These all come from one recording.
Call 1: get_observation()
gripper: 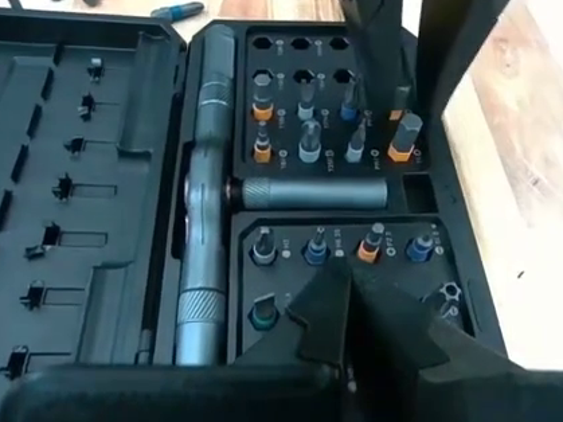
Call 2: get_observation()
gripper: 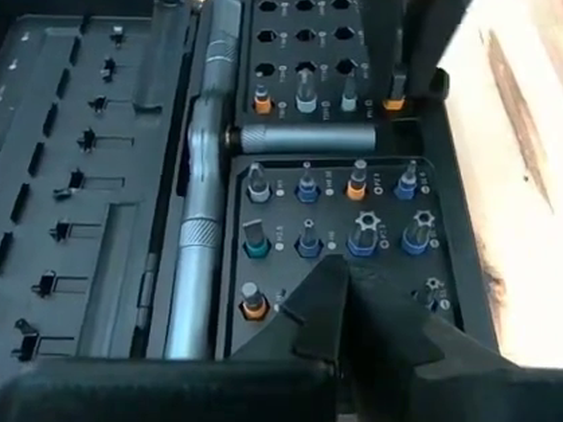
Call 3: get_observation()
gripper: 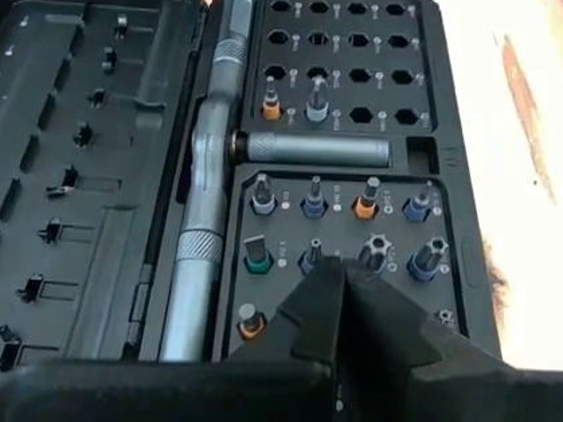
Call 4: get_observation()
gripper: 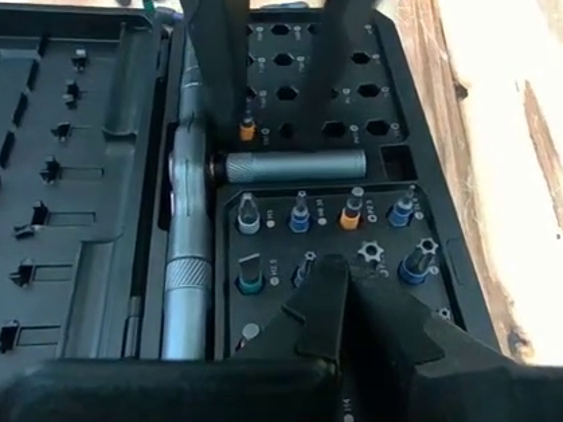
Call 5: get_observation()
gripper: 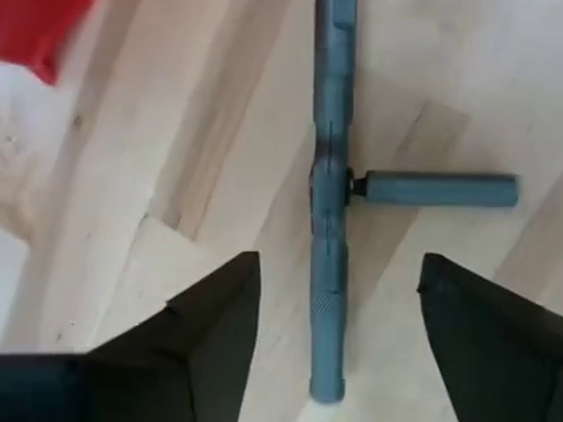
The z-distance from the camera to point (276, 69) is 13.8 cm.
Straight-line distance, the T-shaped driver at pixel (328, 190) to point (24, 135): 12.2 cm.
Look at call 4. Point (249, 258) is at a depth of 11.9 cm.
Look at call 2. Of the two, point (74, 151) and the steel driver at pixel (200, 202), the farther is point (74, 151).
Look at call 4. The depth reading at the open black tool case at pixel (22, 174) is 14.4 cm.
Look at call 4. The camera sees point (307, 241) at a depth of 12.7 cm.
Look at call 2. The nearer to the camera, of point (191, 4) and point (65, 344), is point (65, 344).
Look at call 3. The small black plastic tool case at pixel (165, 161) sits 15.0 cm from the camera.
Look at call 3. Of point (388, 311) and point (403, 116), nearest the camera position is point (388, 311).
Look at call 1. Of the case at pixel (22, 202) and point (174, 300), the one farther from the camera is the case at pixel (22, 202).
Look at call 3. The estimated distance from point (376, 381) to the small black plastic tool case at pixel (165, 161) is 10.6 cm.
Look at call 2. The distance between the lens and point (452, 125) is 16.6 cm.
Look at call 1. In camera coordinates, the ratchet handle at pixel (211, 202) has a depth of 13.2 cm.
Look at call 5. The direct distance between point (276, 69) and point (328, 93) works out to 2.2 cm.
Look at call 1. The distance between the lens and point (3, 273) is 13.2 cm.
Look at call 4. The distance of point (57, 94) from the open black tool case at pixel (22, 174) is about 3.6 cm.
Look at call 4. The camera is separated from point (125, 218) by 13.0 cm.
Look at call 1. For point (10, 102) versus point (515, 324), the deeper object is point (10, 102).
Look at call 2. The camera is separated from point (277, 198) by 14.3 cm.
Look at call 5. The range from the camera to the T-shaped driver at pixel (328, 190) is 12.8 cm.
